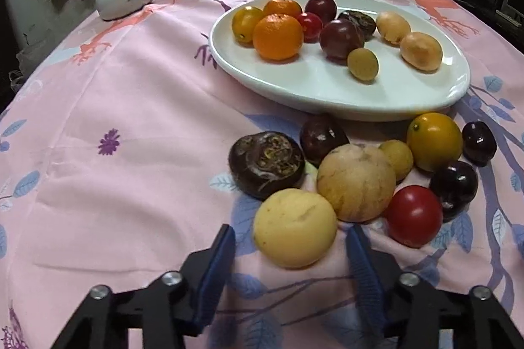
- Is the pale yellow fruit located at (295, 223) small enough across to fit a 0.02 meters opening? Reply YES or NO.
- NO.
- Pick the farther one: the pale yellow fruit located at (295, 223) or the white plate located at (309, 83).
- The white plate.
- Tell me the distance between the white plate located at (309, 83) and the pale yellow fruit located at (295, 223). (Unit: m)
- Around 0.135 meters.
